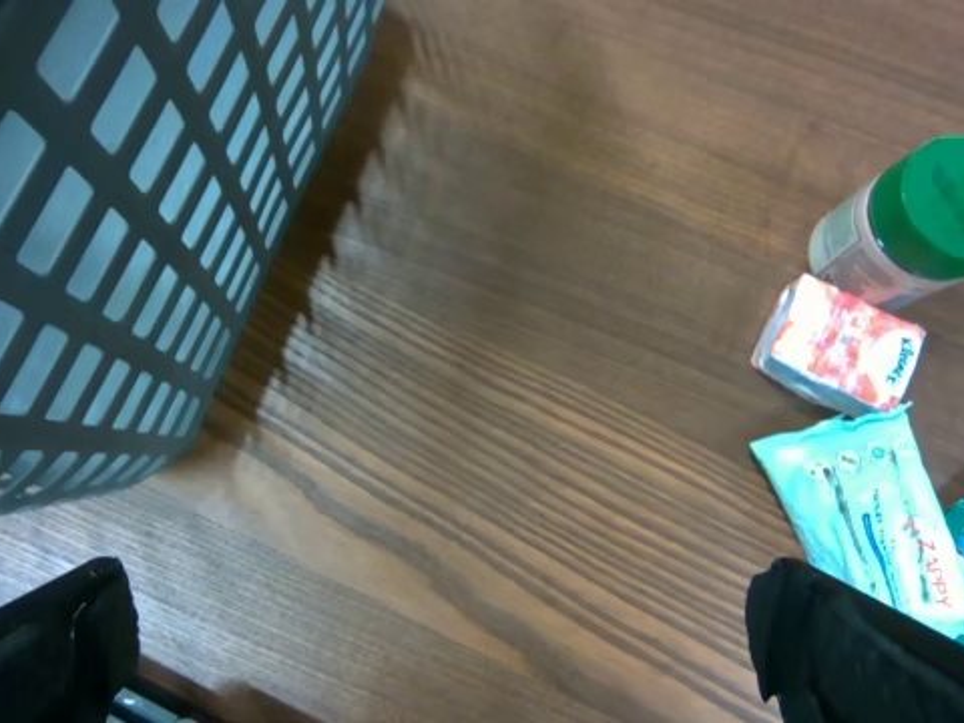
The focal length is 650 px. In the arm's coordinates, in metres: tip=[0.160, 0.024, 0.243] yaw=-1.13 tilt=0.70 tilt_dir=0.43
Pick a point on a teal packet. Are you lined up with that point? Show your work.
Teal packet: pixel (844, 464)
Spot straight below the gripper: (444, 543)
Gap right in the picture: about 0.203 m
Gap up in the picture: about 0.039 m
Picture right, in the arm's axes = (cos(yaw), sin(yaw)) = (cos(-1.13), sin(-1.13)) = (0.427, -0.904)
Picture up, in the arm's axes = (-sin(yaw), cos(yaw)) = (0.904, 0.427)
Move = gap right * picture right + gap up * picture up = 0.203 * (0.427, -0.904) + 0.039 * (0.904, 0.427) = (0.122, -0.167) m
New position = tip + move = (0.160, 0.024) + (0.122, -0.167) = (0.282, -0.143) m
Length of the move = sqrt(0.122^2 + (-0.167)^2) = 0.207 m
Lined up (within 0.02 m)? 0.207 >= 0.02, so no
